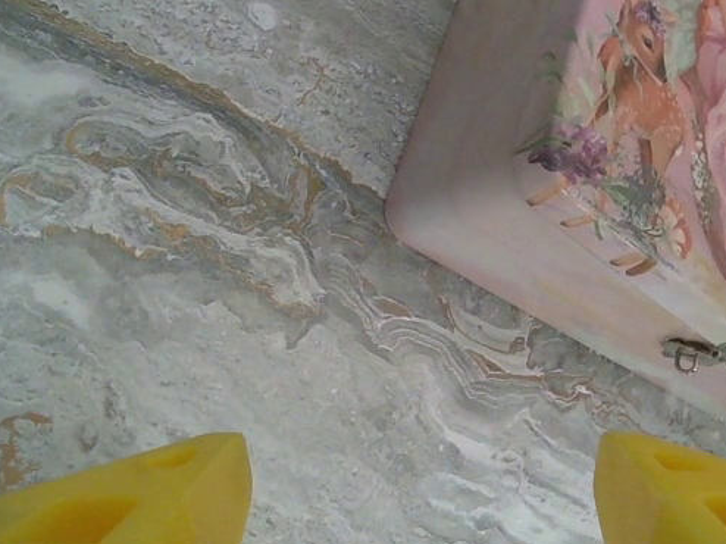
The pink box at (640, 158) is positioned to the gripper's right.
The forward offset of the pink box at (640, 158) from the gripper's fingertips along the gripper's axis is 10 cm.
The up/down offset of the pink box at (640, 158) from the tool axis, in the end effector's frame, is 2 cm up.
